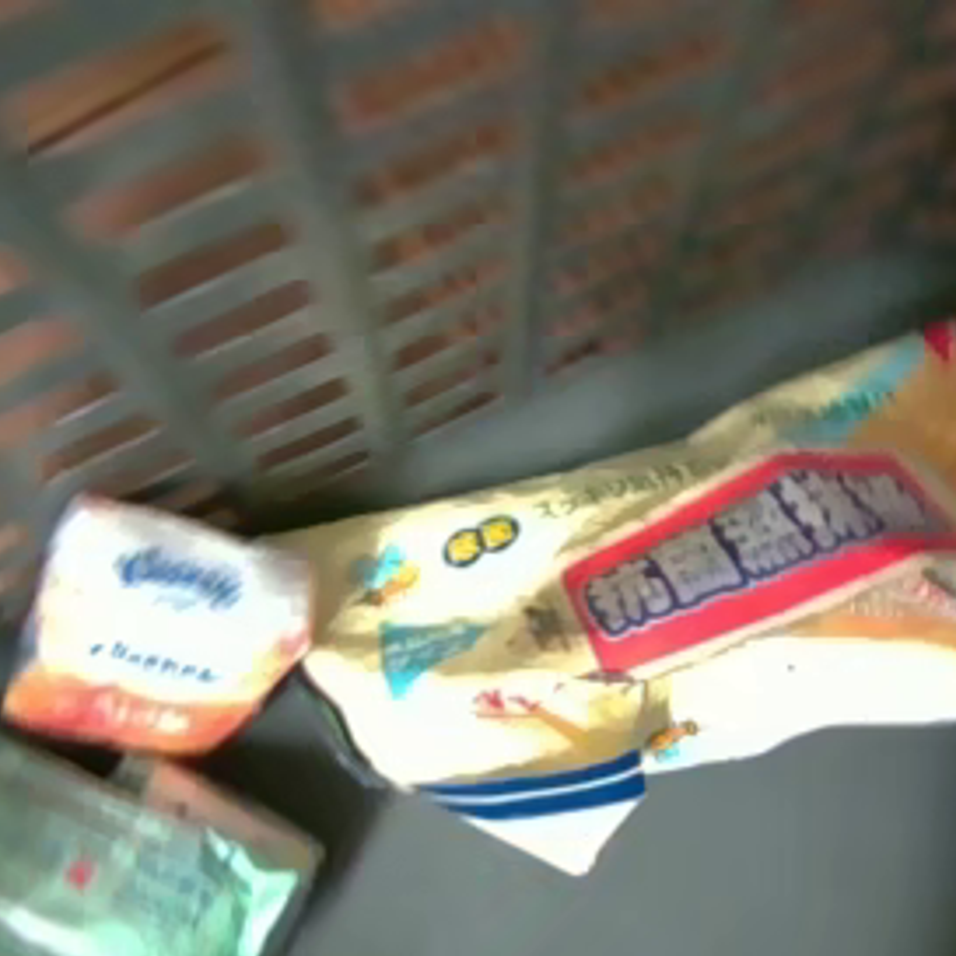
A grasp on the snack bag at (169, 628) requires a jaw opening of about 5.2 cm.
